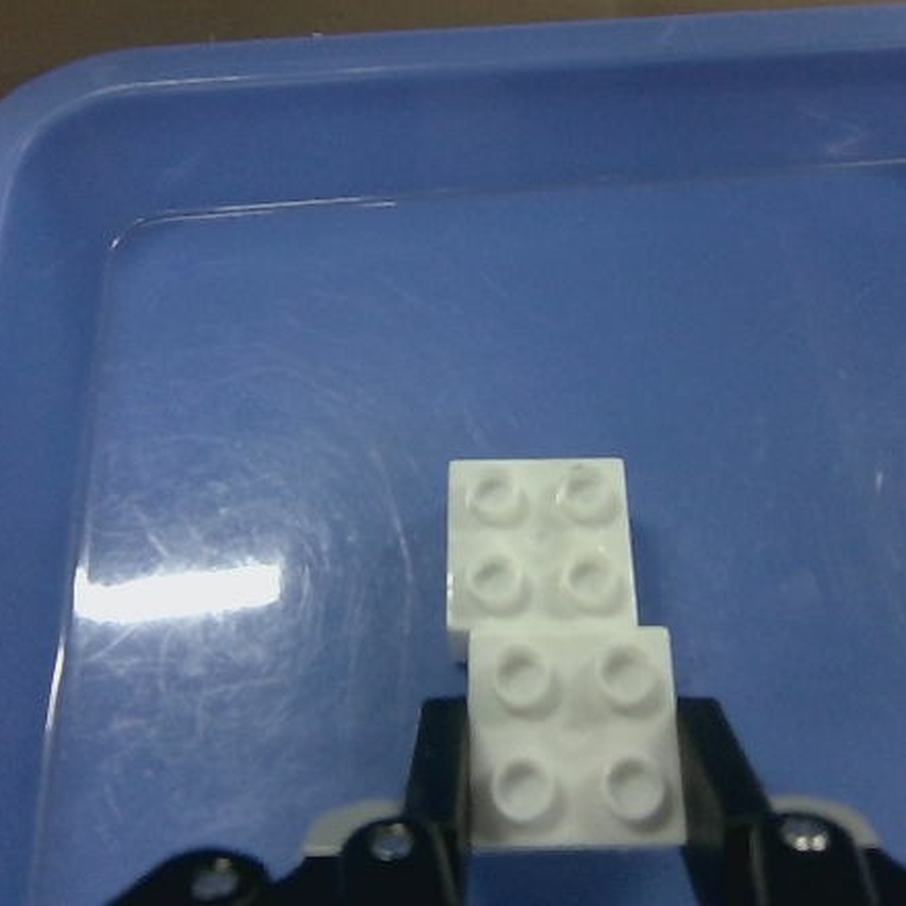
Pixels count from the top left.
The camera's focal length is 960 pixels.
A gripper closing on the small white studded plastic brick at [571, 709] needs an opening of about 3.1 cm.
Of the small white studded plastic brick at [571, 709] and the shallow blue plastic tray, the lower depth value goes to the small white studded plastic brick.
